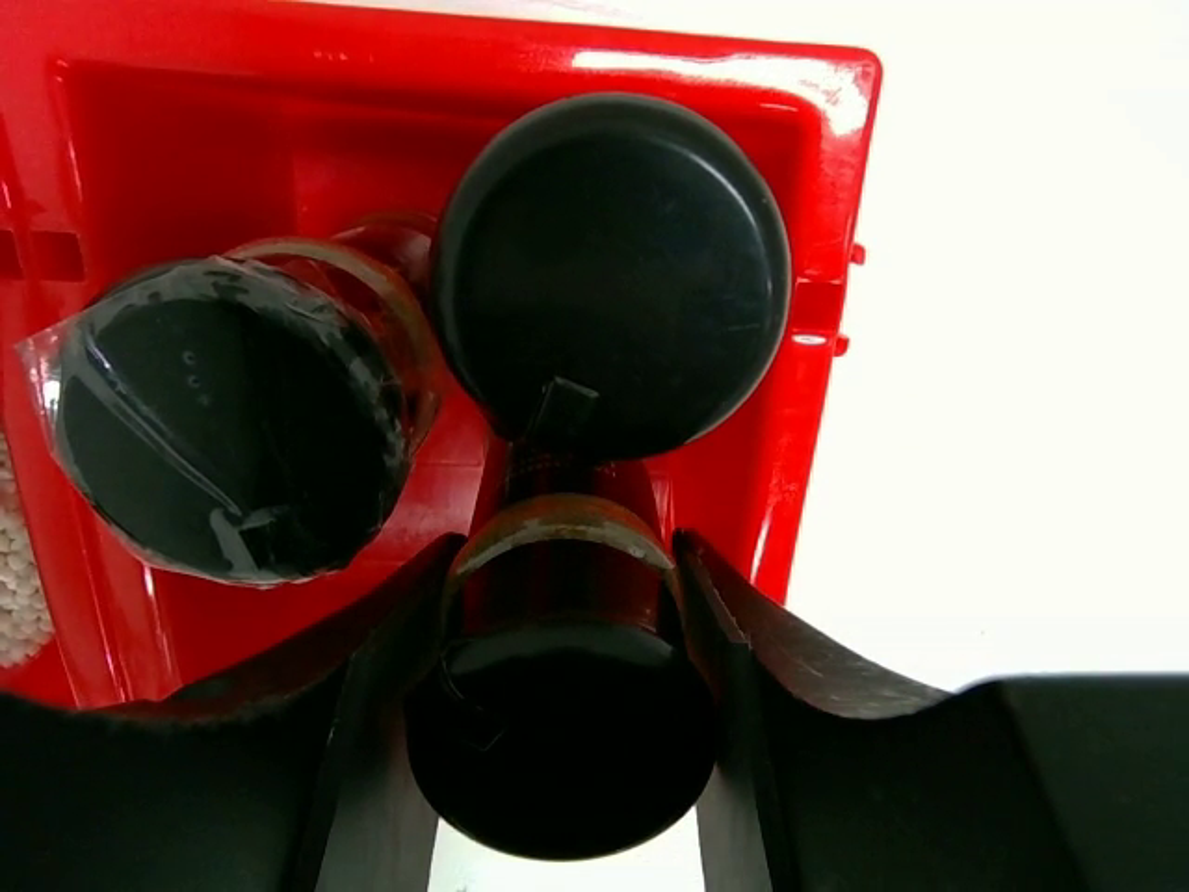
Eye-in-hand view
The true width of the black knobbed lid at 229,432 is 3.8 centimetres.
Checking the black knobbed lid at 229,432 against the red tray at 182,129, the farther from the camera turns out to be the red tray.
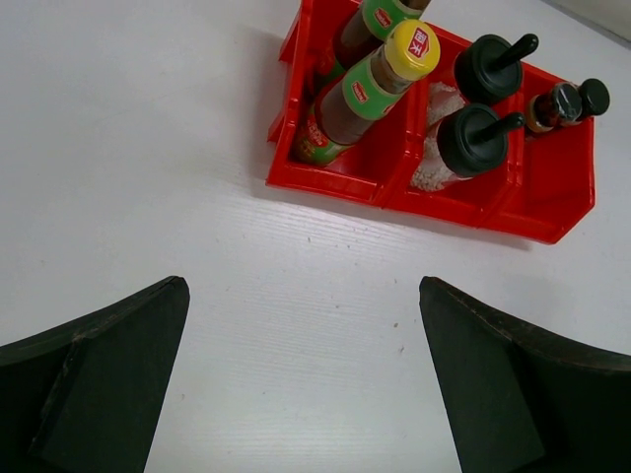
Checking the black knobbed lid at 489,73 against the red tray at 539,194, the farther from the camera turns out to be the red tray.
